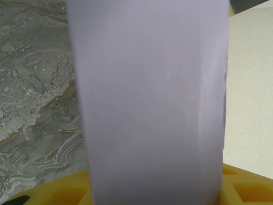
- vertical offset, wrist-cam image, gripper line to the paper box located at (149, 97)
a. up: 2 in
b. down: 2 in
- a. up: 2 in
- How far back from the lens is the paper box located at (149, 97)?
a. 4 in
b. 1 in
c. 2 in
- c. 2 in
